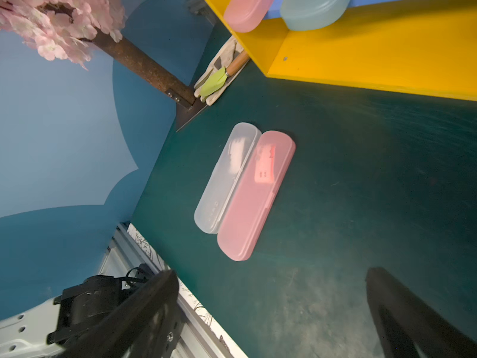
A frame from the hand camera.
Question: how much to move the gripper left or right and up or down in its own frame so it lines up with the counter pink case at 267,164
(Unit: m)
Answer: left by 0.006 m, down by 0.066 m

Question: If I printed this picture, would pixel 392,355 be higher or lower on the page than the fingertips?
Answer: lower

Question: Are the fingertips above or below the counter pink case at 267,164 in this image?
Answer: below

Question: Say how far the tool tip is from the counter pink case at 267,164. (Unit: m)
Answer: 0.266 m

